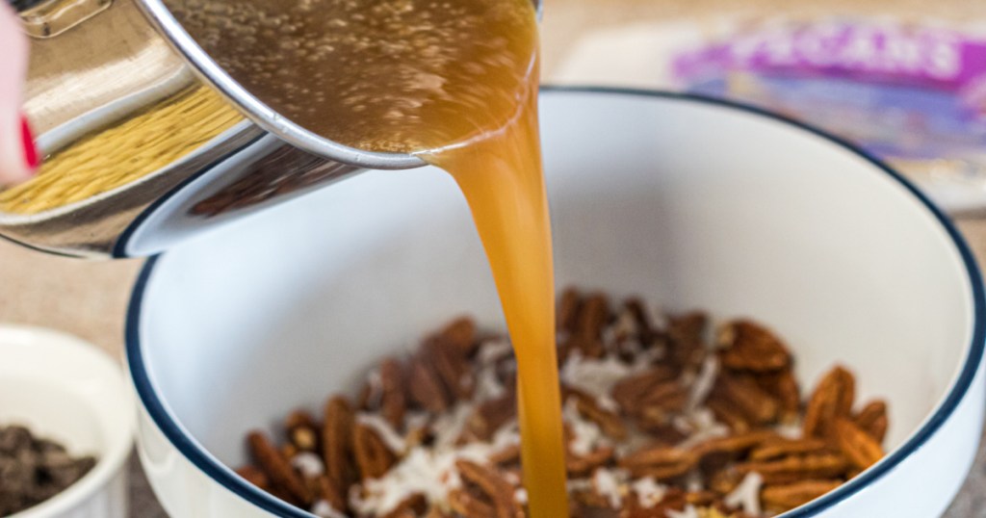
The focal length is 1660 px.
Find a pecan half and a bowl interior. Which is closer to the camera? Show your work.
Pecan half: pixel (795, 468), depth ~ 41.1 cm
Bowl interior: pixel (610, 234), depth ~ 47.1 cm
Comparison: 41.1 < 47.1
Answer: pecan half
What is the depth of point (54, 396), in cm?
40.2
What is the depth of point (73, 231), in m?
0.34
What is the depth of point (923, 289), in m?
0.40
